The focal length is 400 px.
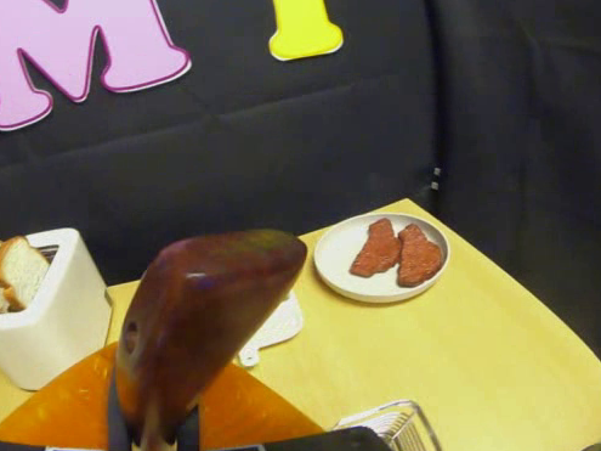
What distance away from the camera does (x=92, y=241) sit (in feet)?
2.099

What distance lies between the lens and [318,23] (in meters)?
0.671

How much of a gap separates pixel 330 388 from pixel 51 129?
0.597 metres

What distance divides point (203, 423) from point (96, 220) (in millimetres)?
640

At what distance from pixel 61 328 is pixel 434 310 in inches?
18.04

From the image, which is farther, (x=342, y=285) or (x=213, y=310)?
(x=342, y=285)

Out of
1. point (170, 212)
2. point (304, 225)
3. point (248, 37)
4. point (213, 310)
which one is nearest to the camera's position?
point (213, 310)

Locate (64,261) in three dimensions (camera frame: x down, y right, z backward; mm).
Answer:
(59, -280, -410)

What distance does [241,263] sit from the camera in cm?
7.2

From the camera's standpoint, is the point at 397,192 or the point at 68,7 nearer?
the point at 68,7

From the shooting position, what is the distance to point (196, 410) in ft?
0.313

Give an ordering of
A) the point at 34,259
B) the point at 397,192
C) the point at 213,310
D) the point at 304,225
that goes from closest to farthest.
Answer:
1. the point at 213,310
2. the point at 34,259
3. the point at 304,225
4. the point at 397,192

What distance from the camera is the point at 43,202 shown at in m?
0.560

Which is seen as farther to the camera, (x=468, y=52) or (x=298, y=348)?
(x=468, y=52)

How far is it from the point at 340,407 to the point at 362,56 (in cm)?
71.1

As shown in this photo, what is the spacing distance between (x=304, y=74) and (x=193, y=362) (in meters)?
0.718

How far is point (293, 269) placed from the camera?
77 millimetres

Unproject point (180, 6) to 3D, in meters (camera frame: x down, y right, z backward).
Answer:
(-0.410, -0.171, -0.528)

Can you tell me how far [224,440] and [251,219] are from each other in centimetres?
70.8

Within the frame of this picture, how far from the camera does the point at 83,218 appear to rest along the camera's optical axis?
61.1 centimetres

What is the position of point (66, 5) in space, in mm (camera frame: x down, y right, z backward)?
(-392, -336, -431)

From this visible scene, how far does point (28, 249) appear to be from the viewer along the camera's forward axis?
385 millimetres

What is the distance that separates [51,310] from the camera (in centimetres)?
34.4
